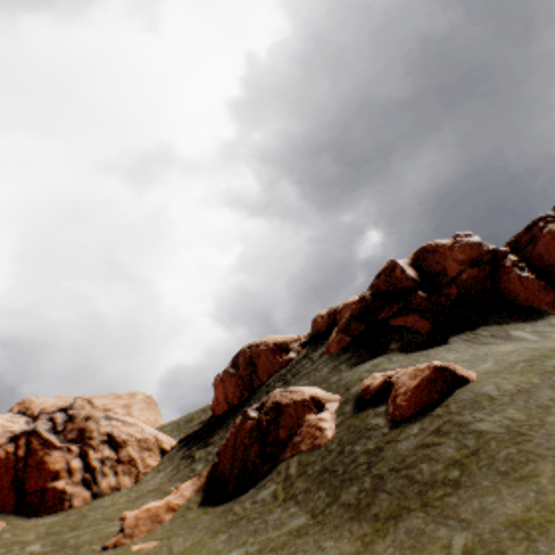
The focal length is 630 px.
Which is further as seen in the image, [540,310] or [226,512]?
[540,310]

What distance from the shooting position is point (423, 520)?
1440 centimetres

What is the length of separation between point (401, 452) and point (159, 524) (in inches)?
434

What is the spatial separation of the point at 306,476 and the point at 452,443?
5.71 meters

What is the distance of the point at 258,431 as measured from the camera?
25.2 meters

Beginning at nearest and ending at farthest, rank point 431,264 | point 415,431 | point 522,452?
point 522,452 → point 415,431 → point 431,264

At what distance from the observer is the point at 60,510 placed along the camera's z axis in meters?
32.5

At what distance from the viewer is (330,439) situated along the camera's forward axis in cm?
2236

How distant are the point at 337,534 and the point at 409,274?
17693 mm

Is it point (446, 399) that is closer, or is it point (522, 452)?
point (522, 452)

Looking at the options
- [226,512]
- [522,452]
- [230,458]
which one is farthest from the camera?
[230,458]

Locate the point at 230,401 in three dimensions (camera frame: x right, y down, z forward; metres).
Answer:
(-2.73, 7.78, 39.12)

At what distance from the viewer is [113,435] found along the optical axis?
36.8 meters

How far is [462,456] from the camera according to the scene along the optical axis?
16.3m

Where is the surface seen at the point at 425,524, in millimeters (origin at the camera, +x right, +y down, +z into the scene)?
(3430, 5716, 14209)

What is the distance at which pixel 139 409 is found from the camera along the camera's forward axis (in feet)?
237

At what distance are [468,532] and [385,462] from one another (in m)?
5.12

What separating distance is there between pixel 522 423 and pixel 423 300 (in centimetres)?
1361

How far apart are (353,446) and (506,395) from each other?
5174mm

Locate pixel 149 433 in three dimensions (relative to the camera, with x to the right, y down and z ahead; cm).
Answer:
(-751, 947, 3832)

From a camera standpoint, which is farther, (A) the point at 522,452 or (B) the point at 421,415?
(B) the point at 421,415

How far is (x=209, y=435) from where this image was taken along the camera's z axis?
36.2m

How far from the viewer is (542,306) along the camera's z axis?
2925 cm
